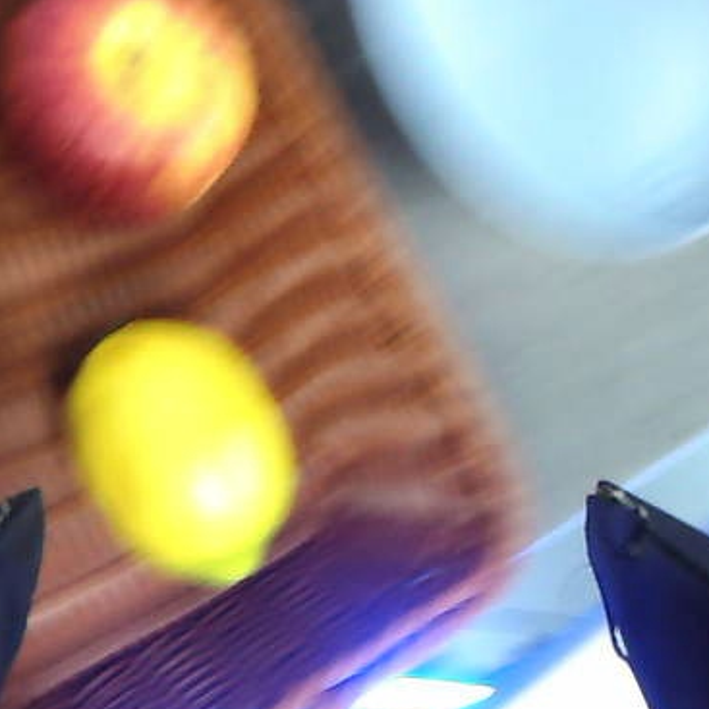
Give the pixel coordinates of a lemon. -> (180,449)
